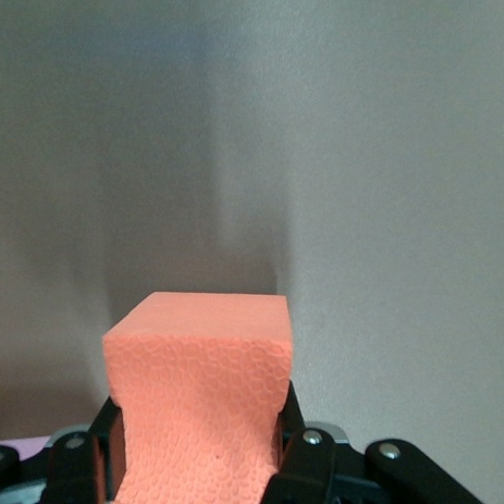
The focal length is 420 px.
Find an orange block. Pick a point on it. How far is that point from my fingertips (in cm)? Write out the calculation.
Where the fingertips would meet: at (204, 397), depth ≈ 16.4 cm
Orange block: at (199, 361), depth ≈ 12.7 cm
Forward = object depth − fingertip depth = 12.7 − 16.4 = -3.7 cm
Right of the fingertips ≈ 0.1 cm
Down from the fingertips ≈ -2.4 cm
Straight-line distance = √(forward² + right² + down²) = √((-3.7)² + 0.1² + (-2.4)²) = 4.4 cm
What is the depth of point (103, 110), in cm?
19.1
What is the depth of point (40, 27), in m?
0.188
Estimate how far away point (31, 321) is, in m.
0.196
